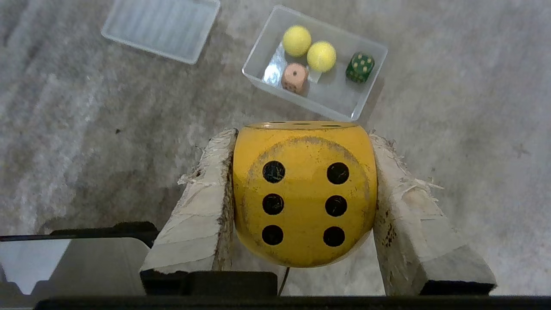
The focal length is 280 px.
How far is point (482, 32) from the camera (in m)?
0.65
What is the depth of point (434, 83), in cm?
63.6
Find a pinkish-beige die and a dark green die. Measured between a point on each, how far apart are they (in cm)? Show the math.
Pinkish-beige die: at (295, 78), depth ~ 60.5 cm
Dark green die: at (360, 67), depth ~ 59.8 cm
Gap in the image plane ~ 14.2 cm
Depth gap = 60.5 - 59.8 = 0.7 cm
Straight-line distance = sqrt(gap in the image plane**2 + depth gap**2) = sqrt(14.2**2 + 0.7**2) = 14.2 cm
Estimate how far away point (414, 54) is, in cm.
65.0
